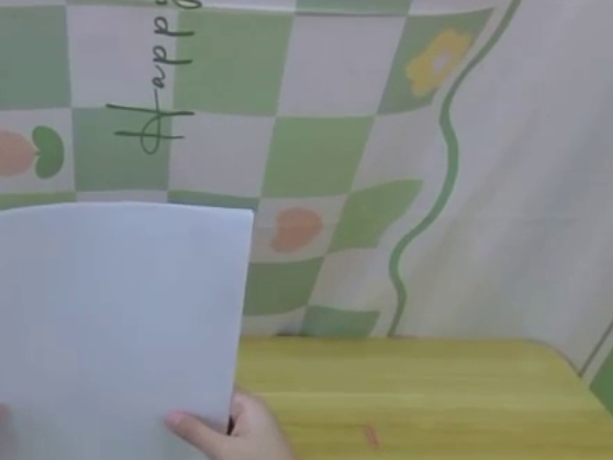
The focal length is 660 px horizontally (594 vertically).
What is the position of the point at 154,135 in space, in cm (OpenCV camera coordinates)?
(-12.8, -9.1, 56.6)

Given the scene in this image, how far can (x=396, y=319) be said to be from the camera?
0.78 metres

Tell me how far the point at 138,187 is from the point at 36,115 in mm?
115

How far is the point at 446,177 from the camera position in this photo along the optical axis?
673 mm

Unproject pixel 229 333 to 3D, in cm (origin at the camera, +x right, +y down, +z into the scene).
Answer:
(-5.1, 7.7, 44.4)

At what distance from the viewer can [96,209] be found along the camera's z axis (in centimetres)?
37.1

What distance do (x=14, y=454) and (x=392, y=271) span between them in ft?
1.42

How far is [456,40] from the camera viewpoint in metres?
0.58

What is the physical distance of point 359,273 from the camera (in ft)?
2.37

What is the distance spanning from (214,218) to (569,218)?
422mm

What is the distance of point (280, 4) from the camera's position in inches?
19.90

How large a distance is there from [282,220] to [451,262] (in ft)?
0.66

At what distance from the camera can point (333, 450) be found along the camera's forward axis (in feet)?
2.03

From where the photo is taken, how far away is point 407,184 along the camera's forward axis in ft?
2.17

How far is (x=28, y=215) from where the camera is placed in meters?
0.35

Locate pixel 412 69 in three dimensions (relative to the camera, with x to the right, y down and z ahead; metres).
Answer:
(0.079, -0.139, 0.575)
